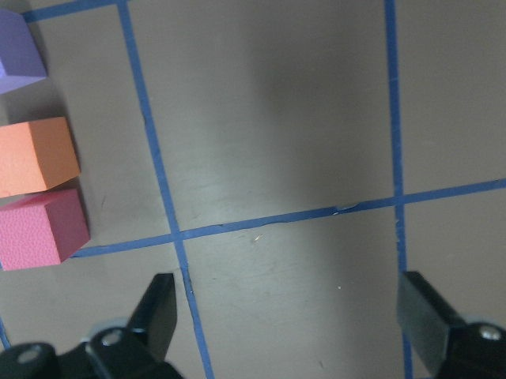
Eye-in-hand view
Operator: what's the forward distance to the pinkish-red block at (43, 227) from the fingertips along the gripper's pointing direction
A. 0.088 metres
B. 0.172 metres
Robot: B
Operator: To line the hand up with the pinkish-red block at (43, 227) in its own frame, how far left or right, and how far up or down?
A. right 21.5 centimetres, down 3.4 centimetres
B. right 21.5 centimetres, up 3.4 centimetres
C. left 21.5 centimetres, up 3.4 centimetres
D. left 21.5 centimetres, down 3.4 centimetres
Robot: D
